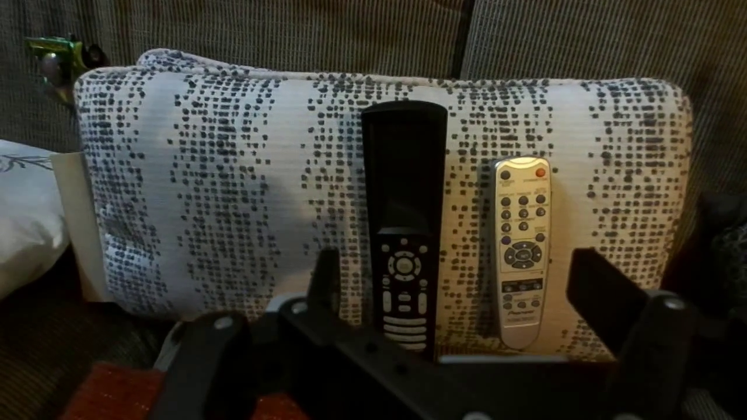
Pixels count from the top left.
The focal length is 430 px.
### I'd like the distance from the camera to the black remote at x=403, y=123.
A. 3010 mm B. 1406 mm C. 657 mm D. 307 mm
D

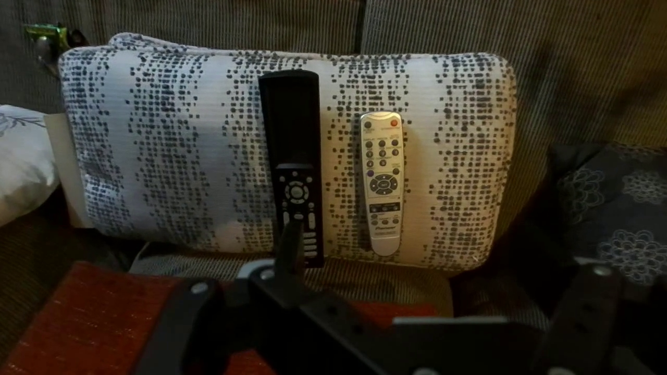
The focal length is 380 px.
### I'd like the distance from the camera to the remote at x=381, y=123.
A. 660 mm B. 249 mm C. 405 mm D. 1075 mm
C

